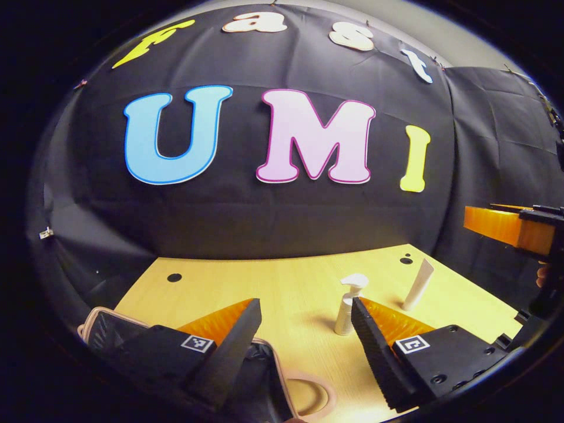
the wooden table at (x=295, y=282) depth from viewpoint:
53 centimeters.
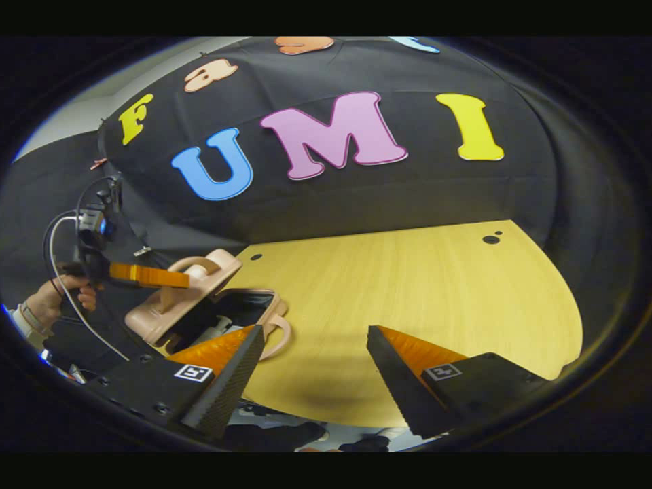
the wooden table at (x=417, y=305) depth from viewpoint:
40 centimeters.
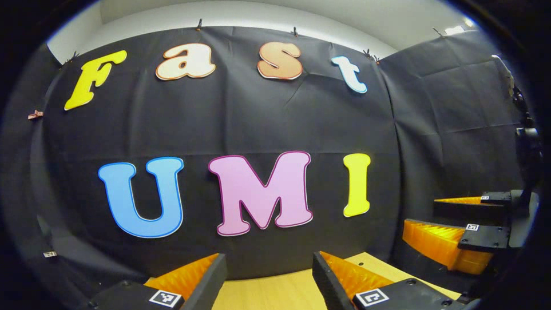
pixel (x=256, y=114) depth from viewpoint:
71 centimeters.
